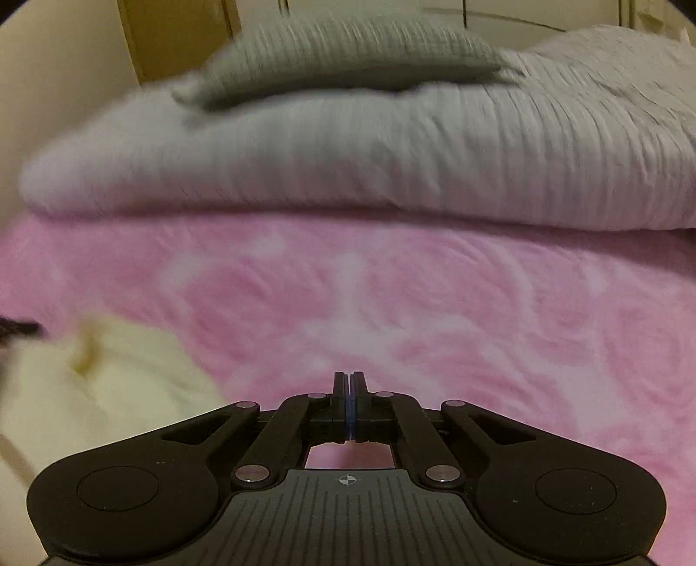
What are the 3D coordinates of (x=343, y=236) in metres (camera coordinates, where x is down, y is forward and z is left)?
(-0.049, 0.242, 0.003)

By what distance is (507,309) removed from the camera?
182 millimetres

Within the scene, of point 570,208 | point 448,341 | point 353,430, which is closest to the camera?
point 353,430

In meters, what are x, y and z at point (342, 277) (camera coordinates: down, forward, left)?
(-0.016, 0.214, 0.004)

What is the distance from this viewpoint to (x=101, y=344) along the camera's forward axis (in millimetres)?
199

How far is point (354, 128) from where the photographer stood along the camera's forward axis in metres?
0.24

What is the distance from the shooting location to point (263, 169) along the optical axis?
11.04 inches

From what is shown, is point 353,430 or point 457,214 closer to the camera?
point 353,430

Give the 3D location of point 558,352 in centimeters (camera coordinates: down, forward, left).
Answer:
(2.9, 15.8, -12.1)

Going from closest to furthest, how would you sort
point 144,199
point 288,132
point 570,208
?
point 570,208
point 288,132
point 144,199

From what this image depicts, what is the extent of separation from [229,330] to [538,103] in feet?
0.91

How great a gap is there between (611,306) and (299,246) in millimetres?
232

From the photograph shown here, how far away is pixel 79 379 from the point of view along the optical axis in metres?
0.18

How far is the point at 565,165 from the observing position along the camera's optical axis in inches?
7.40

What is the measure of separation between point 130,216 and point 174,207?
7.5 centimetres

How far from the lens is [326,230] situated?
24.9 centimetres

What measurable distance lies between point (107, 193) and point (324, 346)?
40.5 centimetres

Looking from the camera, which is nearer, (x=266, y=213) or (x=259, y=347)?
(x=259, y=347)

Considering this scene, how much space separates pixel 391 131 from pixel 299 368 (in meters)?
0.19

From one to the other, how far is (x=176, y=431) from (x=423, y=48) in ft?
1.22

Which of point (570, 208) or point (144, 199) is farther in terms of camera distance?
point (144, 199)

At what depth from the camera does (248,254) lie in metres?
0.24

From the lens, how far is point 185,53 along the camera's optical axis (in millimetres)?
1170
